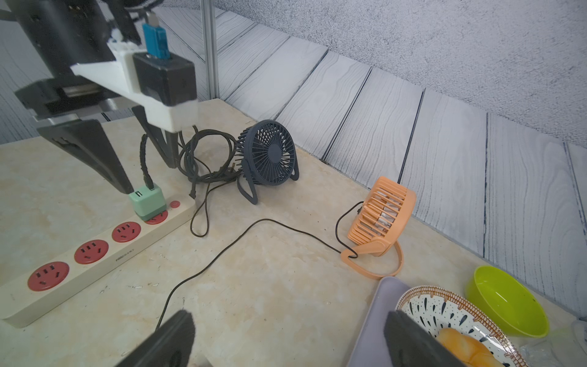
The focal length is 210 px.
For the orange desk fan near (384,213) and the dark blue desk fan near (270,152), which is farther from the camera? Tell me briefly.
Looks like the dark blue desk fan.
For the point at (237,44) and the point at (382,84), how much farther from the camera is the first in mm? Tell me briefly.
About 164 millimetres.
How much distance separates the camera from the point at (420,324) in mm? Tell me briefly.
It's roughly 321 millimetres from the lens.
